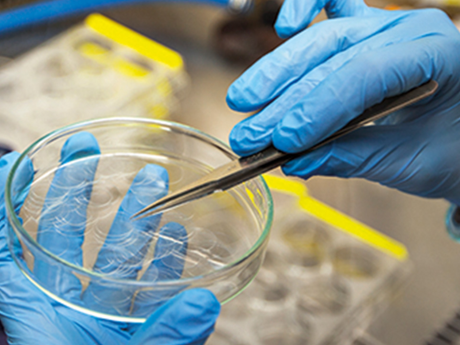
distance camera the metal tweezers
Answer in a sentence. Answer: The metal tweezers sit about 34.7 cm away.
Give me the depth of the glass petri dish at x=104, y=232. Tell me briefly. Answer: Roughly 37.3 cm.
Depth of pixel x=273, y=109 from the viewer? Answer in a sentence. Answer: It's about 35.8 cm away.
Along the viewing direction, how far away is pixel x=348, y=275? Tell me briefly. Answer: Close to 48.9 cm.
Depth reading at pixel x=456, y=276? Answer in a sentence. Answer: It's roughly 50.1 cm from the lens.
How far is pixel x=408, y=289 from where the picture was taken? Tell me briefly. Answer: 49.3 cm.
